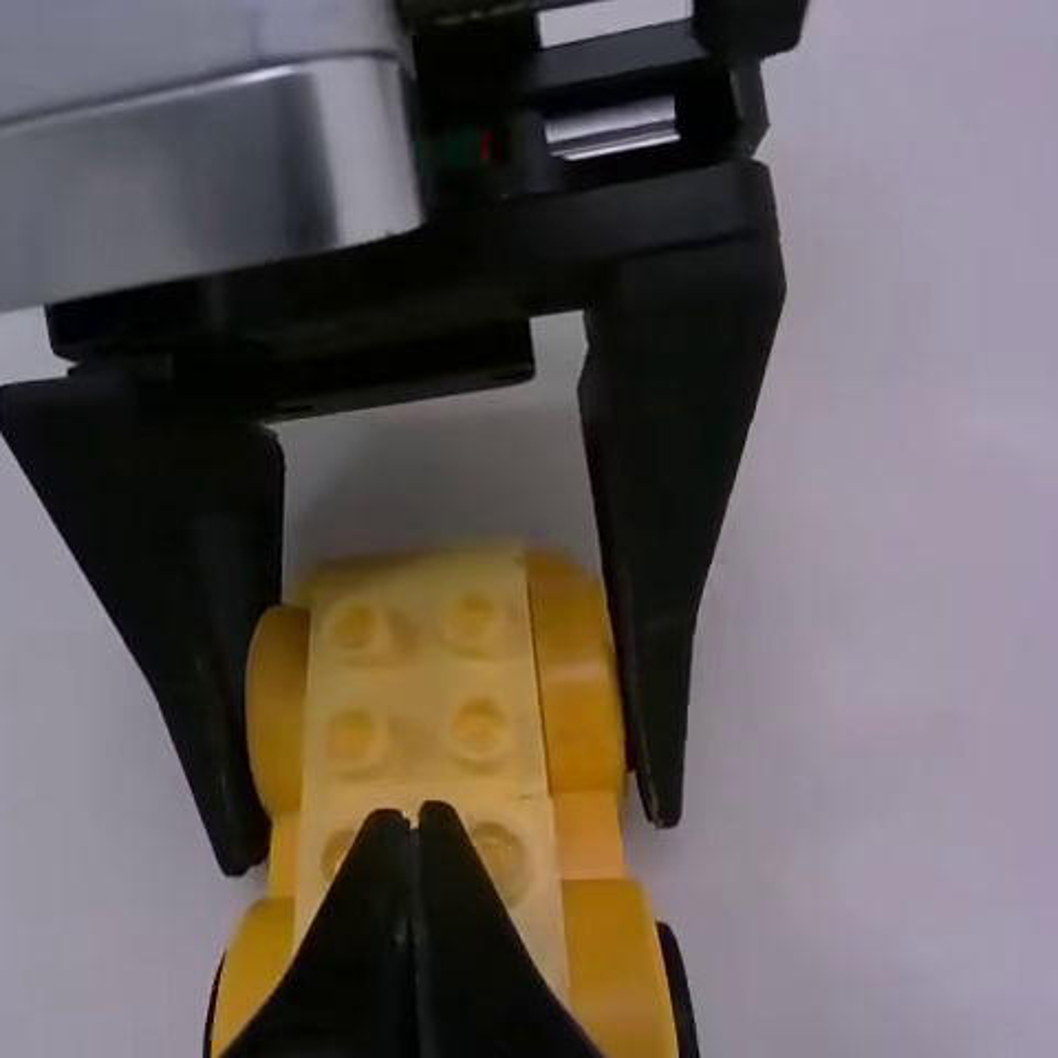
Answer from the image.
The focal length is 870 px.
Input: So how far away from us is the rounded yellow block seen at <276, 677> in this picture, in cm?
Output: 12.5
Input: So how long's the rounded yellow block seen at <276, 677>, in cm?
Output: 3.1
